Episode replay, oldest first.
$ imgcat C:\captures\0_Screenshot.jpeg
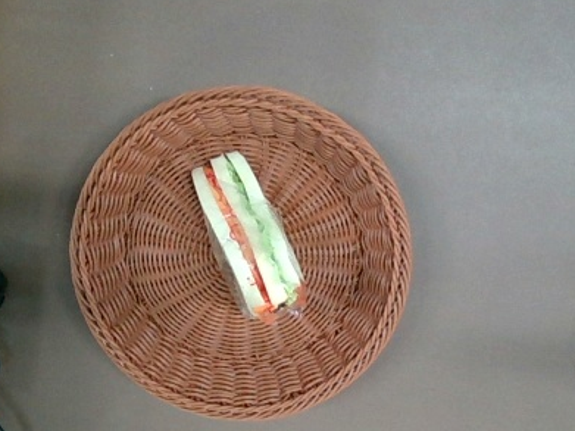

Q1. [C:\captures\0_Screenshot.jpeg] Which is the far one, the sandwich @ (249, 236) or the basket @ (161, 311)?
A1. the basket

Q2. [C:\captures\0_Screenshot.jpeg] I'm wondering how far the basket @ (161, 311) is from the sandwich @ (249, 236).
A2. 152 millimetres

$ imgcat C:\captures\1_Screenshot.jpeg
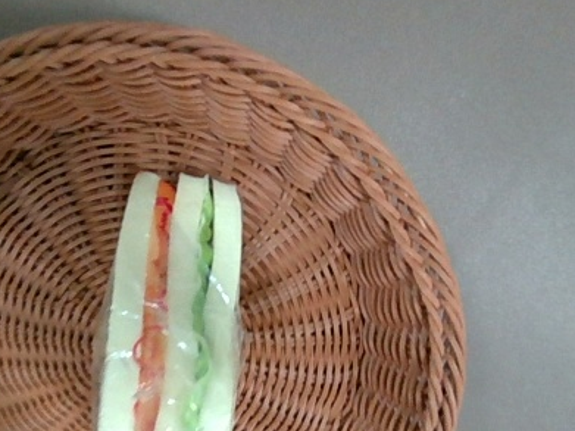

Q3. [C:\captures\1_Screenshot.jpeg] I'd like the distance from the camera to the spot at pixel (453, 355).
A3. 240 millimetres

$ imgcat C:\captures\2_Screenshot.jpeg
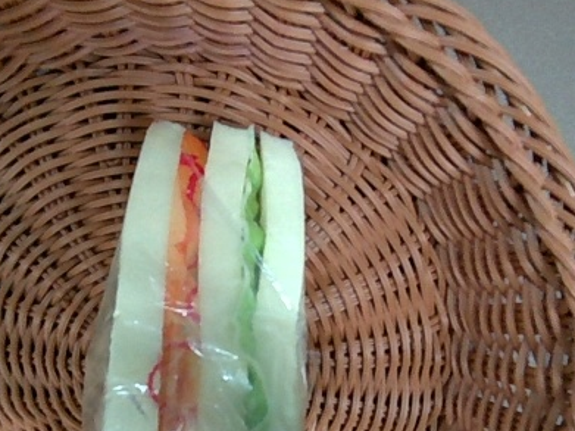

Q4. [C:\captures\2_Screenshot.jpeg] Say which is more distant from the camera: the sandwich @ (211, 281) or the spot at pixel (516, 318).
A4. the spot at pixel (516, 318)

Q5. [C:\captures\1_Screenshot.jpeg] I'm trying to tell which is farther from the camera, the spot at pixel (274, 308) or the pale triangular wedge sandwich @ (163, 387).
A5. the spot at pixel (274, 308)

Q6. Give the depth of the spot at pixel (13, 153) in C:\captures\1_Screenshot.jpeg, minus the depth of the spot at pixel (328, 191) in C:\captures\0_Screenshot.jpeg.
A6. -252 millimetres

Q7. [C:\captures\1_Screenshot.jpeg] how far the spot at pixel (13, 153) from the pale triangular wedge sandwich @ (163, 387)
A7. 143 millimetres

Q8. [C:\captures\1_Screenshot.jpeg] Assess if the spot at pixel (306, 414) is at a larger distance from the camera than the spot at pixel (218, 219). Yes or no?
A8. yes

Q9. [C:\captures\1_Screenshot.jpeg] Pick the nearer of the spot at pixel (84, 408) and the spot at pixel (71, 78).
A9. the spot at pixel (71, 78)

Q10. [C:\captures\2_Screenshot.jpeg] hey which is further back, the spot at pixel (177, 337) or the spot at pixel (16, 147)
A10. the spot at pixel (16, 147)

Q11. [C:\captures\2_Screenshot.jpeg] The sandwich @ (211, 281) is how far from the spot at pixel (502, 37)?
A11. 142 millimetres

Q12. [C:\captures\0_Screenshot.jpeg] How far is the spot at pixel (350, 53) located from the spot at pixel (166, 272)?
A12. 258 millimetres

